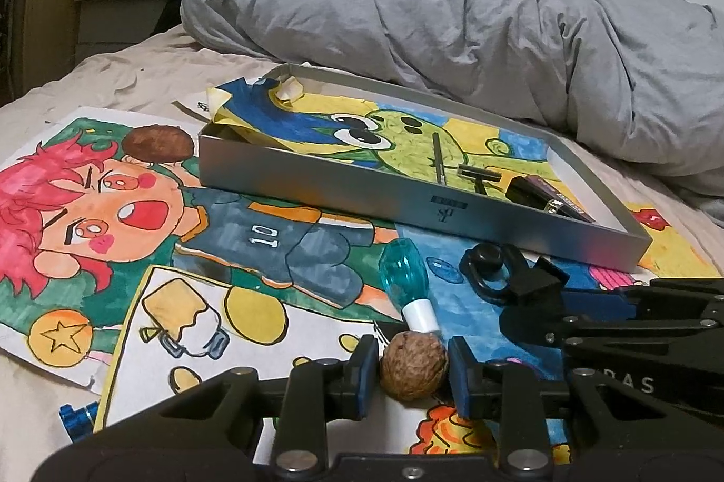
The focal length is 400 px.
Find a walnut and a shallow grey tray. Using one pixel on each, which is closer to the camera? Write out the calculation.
Walnut: at (413, 365), depth ≈ 14.3 cm
Shallow grey tray: at (240, 166), depth ≈ 22.7 cm
Depths: 14.3 < 22.7
Closer to the camera: walnut
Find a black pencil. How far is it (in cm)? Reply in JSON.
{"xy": [436, 140], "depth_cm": 40.4}
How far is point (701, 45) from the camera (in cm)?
52.0
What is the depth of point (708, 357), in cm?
9.9
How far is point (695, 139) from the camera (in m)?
0.491
